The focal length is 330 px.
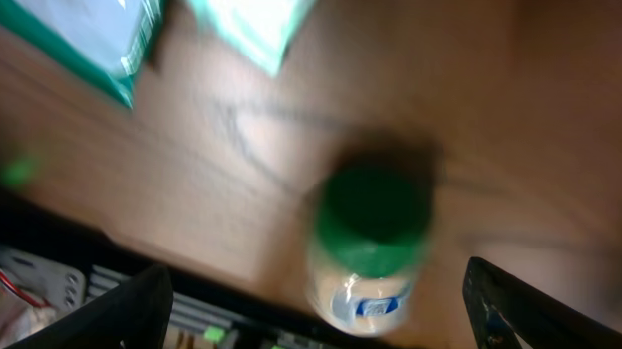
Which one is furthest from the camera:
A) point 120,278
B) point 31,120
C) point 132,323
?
point 120,278

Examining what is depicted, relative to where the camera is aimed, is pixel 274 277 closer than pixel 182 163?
No

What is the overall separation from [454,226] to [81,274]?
287 millimetres

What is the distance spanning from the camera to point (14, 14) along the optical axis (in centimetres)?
14.5

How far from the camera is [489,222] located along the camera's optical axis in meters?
0.226

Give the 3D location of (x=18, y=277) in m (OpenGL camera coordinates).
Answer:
(-0.232, -0.082, -0.256)

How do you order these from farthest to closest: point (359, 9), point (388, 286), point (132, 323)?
point (388, 286)
point (359, 9)
point (132, 323)

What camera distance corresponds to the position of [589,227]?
8.73 inches

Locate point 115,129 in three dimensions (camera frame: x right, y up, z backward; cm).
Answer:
(-12.4, 2.9, -20.4)

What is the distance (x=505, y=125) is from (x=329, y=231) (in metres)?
0.116

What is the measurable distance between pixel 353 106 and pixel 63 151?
196 millimetres

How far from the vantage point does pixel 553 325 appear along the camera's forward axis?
0.061 metres

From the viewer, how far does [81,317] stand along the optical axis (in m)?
0.065

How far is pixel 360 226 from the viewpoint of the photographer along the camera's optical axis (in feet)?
0.579

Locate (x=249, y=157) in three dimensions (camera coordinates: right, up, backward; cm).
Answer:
(-3.9, 1.1, -20.9)

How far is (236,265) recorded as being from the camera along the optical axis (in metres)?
0.276

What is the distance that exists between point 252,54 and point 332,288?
0.133 meters

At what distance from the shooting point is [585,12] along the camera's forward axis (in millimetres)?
146

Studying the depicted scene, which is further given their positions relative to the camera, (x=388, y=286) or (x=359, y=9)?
(x=388, y=286)

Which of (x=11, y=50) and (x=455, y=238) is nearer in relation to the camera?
(x=11, y=50)

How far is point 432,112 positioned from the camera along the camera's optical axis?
18.1cm

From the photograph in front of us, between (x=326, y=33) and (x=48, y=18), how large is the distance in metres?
0.125

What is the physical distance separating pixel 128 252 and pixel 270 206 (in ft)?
0.469
